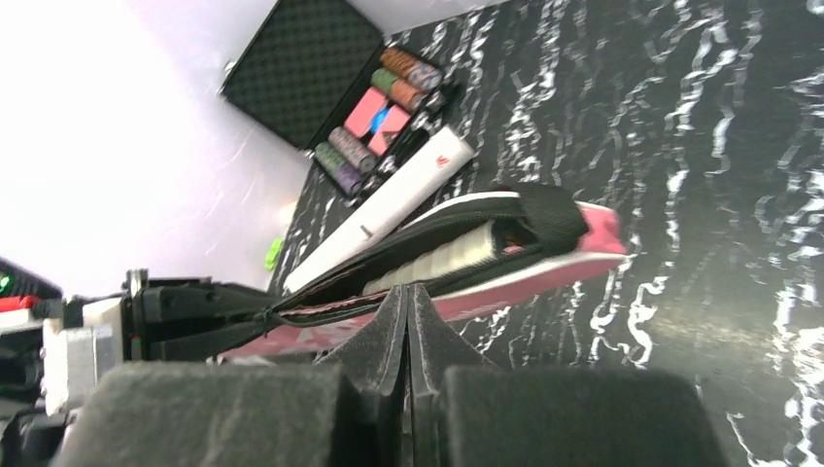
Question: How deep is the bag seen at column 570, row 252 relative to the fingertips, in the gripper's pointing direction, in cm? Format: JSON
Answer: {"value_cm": 2.3}

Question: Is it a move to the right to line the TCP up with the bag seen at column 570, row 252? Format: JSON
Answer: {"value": true}

